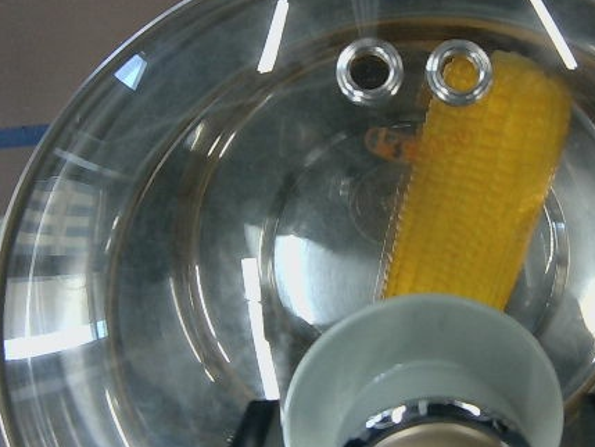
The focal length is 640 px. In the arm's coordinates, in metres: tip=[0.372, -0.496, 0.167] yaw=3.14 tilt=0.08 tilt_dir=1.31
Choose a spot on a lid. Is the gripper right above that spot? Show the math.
Lid: at (203, 215)
Spot straight below the gripper: (429, 421)
Error right in the image ≈ -0.077 m
Error up in the image ≈ 0.036 m
Image right, in the arm's axes = (cos(yaw), sin(yaw)) = (cos(3.14), sin(3.14)) = (-1.000, 0.002)
Image up, in the arm's axes = (-sin(yaw), cos(yaw)) = (-0.002, -1.000)
Move = error right · image right + error up · image up = -0.077 · (-1.000, 0.002) + 0.036 · (-0.002, -1.000) = (0.077, -0.036) m
New position = tip + move = (0.372, -0.496) + (0.077, -0.036) = (0.449, -0.532) m
Length of the move = √(0.077² + (-0.036)²) = 0.085 m
Lined up (within 0.02 m)? 0.085 ≥ 0.02, so no
